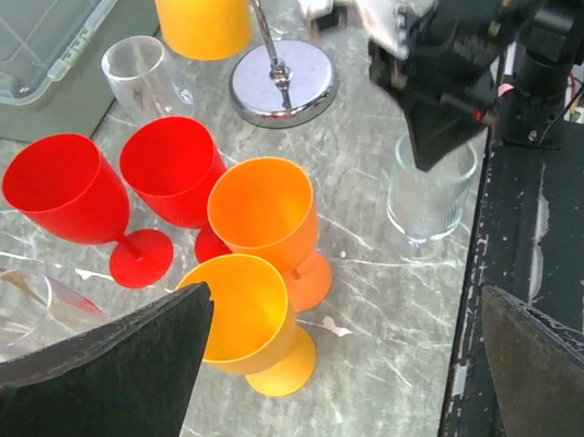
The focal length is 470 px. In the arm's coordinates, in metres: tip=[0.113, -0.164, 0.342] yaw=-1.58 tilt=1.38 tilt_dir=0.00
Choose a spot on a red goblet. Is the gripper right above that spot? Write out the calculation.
Red goblet: at (62, 188)
Where the gripper would land: (380, 427)
Error right in the picture ~ -0.291 m
Error up in the picture ~ 0.192 m
Picture right, in the arm's axes = (cos(yaw), sin(yaw)) = (cos(-1.58), sin(-1.58)) = (-0.009, -1.000)
Picture up, in the arm's axes = (-sin(yaw), cos(yaw)) = (1.000, -0.009)
Move = error right * picture right + error up * picture up = -0.291 * (-0.009, -1.000) + 0.192 * (1.000, -0.009) = (0.195, 0.289) m
Goal = tip + move = (0.113, -0.164) + (0.195, 0.289) = (0.308, 0.125) m
Distance to move = sqrt(0.195**2 + 0.289**2) = 0.349 m
Lined up (within 0.02 m)? 0.349 >= 0.02, so no
